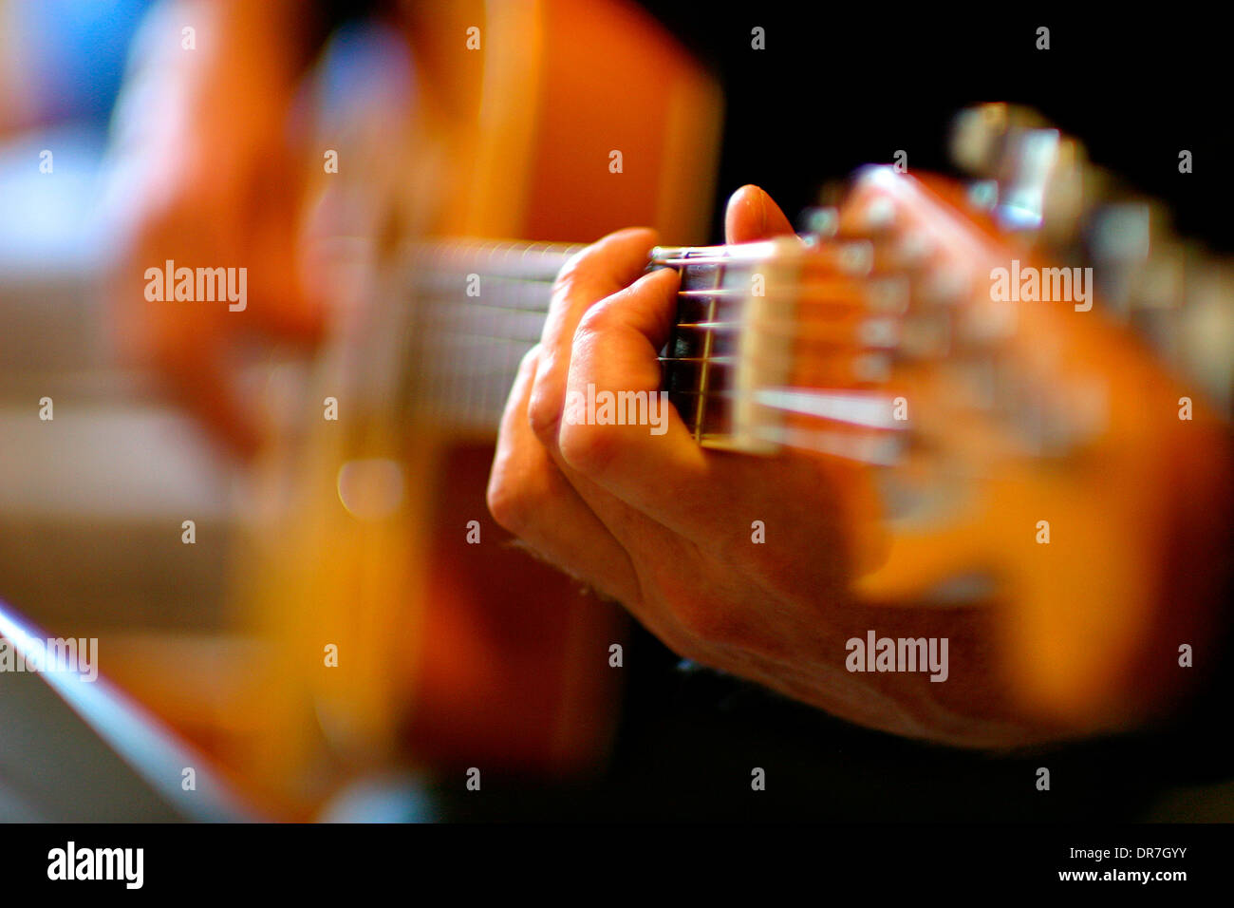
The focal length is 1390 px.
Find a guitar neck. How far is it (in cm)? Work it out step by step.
Position in the image: (511, 321)
Edges: (411, 321), (737, 336)
Span in the image = sqrt((737 - 411)**2 + (336 - 321)**2) = 326 px
True span ~ 10.0 cm
Distance = focal length * true span / span in the image = 1390 * 10.0 / 326 = 42.6 cm
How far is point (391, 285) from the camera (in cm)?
52.1
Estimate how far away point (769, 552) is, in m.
0.320
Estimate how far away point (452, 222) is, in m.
0.502
